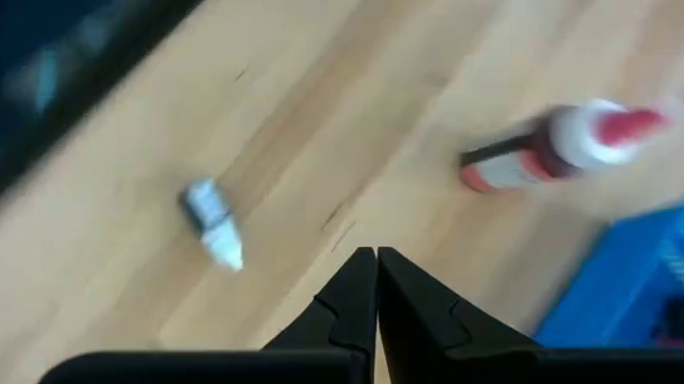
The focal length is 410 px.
Is the red bottle @ (x=587, y=137)'s width under 2 cm?
A) No B) Yes
Answer: A
What's the camera's distance to the tiny white-capped bottle @ (x=209, y=212)?
A) 11 cm B) 6 cm C) 21 cm
Answer: C
Which object has the greater depth, the blue basket or the red bottle @ (x=587, y=137)?
A) the blue basket B) the red bottle
Answer: A
Distance of the red bottle @ (x=587, y=137) relative to the blue basket @ (x=659, y=238)?
A) 16 cm B) 11 cm
Answer: B
